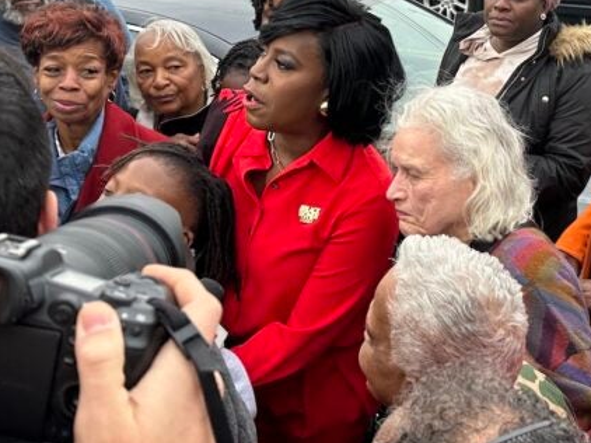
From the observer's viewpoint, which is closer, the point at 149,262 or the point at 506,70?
the point at 149,262

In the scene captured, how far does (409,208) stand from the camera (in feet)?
7.94

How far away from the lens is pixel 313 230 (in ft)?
8.31

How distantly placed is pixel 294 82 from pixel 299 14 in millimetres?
200

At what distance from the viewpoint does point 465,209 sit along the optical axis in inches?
93.7

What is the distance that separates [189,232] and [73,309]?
4.95 ft

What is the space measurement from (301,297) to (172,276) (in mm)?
1262

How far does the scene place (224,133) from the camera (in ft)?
9.89

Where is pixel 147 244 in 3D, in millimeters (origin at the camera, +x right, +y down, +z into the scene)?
(-200, 30, 1350)

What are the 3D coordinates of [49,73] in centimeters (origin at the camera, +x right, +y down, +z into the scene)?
(-76, -47, 309)

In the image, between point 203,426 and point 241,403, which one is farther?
point 241,403

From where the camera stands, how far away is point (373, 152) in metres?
2.70

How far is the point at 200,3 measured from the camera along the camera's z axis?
16.7ft

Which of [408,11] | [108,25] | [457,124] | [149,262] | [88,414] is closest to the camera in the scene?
[88,414]

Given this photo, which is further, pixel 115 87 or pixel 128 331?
pixel 115 87

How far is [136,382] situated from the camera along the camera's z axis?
107cm

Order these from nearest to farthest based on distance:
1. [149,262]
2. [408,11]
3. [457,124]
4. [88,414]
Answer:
[88,414] → [149,262] → [457,124] → [408,11]

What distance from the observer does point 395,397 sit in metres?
2.13

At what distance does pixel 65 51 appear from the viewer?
10.1ft

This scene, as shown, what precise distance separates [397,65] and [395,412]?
4.51 feet

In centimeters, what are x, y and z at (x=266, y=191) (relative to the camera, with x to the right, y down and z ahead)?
(-8, -9, 268)

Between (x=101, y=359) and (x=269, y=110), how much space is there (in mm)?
1637

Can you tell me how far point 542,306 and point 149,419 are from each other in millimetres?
1349
